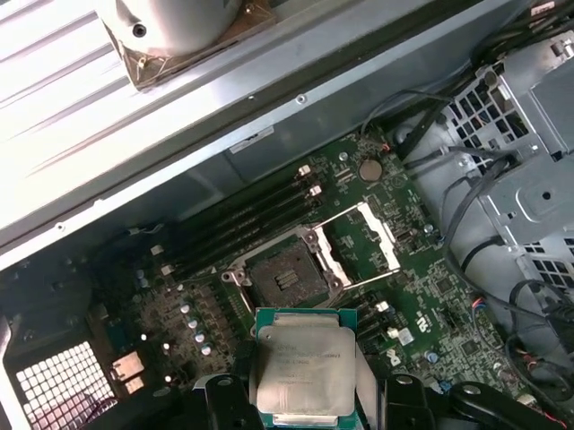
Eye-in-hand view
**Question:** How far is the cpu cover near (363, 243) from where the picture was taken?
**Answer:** approx. 0.32 m

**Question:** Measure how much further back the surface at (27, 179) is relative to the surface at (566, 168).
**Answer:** approx. 0.12 m

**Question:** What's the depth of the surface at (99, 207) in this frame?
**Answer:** approx. 0.18 m

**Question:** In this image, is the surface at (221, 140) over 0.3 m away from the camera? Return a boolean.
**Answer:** false

